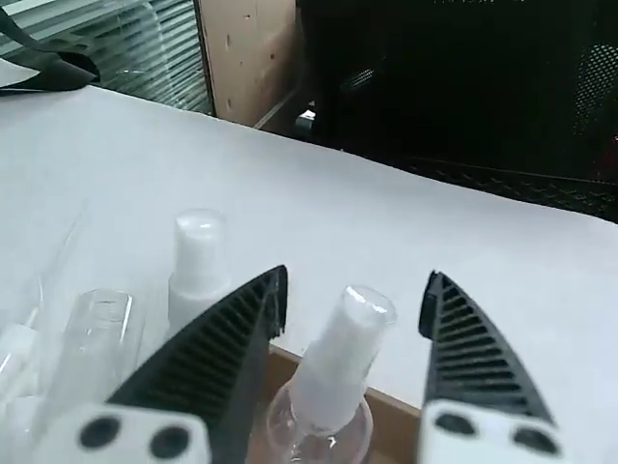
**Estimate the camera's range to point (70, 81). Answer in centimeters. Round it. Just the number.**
66

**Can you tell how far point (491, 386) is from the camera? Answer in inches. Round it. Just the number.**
3

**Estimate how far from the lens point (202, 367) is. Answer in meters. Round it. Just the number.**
0.09

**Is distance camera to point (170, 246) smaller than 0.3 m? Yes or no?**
no

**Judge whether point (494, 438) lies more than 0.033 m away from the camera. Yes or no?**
yes

